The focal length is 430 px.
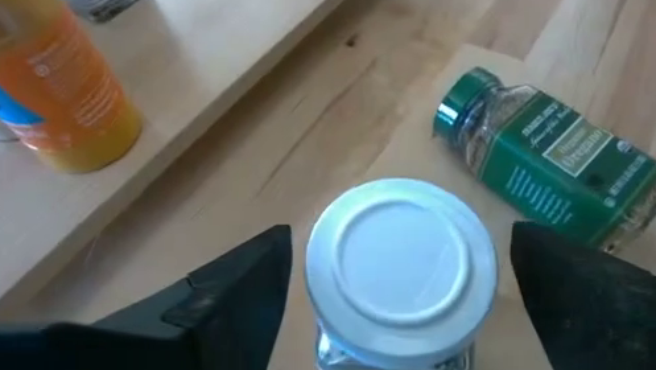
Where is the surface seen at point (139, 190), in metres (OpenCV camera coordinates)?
(-0.088, 0.003, 0.206)

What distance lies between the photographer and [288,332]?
7.82 inches

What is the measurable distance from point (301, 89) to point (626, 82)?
0.696ft

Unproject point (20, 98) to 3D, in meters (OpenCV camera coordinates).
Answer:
(-0.113, -0.032, 0.163)

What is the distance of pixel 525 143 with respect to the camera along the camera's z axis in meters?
0.190

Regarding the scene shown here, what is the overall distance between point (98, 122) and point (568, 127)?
0.211 meters

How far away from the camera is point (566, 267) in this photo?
3.10 inches

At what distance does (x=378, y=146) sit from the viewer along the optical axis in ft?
0.825

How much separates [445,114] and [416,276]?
14.9cm

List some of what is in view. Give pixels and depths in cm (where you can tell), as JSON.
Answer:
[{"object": "white-lidded jar", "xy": [401, 258]}, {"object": "green jar", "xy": [553, 165], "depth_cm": 18.2}]

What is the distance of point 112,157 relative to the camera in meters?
0.202

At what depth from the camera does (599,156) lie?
0.597 ft

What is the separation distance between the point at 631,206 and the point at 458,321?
13.1cm

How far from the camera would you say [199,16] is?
0.263 m

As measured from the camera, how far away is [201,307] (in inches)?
2.60

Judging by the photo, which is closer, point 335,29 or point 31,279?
point 31,279

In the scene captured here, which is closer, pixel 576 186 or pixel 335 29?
pixel 576 186

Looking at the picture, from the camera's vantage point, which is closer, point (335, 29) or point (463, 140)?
point (463, 140)
